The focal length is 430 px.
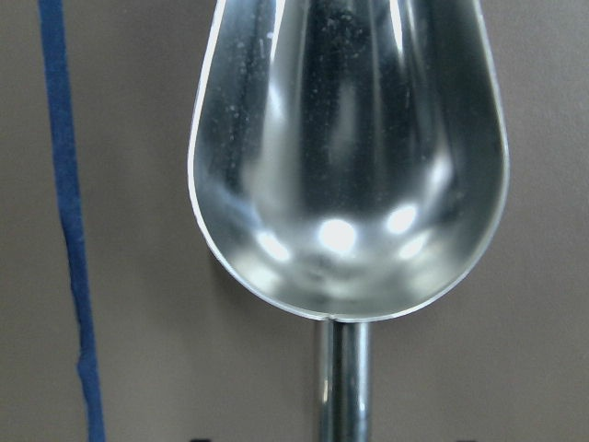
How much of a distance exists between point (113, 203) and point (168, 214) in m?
0.023

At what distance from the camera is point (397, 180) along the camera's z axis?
0.164 metres

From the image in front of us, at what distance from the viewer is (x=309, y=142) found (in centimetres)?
16.3

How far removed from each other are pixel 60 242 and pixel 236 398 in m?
0.099

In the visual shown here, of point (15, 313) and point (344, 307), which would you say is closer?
point (344, 307)

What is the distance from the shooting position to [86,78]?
170 mm

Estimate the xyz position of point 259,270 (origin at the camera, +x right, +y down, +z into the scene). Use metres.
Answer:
(-0.012, 0.017, 0.145)

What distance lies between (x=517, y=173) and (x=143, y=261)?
158mm

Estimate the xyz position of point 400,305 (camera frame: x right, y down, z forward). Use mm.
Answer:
(36, 30, 147)

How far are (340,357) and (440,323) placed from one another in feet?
0.146

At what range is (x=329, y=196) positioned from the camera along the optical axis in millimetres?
163

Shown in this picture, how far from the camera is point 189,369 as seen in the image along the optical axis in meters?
0.183

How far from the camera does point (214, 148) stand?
152 mm

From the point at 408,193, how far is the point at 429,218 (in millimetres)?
12

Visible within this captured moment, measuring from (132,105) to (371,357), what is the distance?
0.467 feet

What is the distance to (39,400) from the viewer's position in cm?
18.5

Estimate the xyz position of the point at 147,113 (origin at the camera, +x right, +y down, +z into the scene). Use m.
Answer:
(-0.060, -0.043, 0.171)

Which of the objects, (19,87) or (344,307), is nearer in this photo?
(344,307)

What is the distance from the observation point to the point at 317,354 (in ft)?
0.586

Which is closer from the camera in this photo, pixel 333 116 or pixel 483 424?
pixel 333 116

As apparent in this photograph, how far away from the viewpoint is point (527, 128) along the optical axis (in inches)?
6.72
